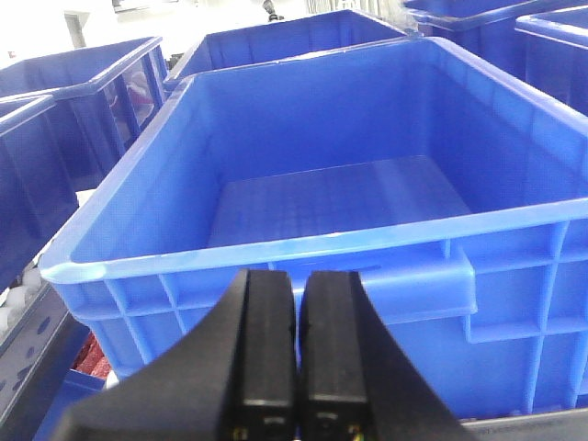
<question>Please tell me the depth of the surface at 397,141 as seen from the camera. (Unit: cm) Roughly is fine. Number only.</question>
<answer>62</answer>
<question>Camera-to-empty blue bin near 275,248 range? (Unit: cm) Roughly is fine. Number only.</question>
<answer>22</answer>
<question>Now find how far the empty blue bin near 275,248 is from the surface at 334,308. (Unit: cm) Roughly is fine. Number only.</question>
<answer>13</answer>
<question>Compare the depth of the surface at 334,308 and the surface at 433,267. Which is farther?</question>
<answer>surface at 433,267</answer>
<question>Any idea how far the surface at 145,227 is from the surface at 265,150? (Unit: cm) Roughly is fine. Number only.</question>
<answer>30</answer>
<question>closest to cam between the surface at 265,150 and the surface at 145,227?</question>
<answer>surface at 145,227</answer>
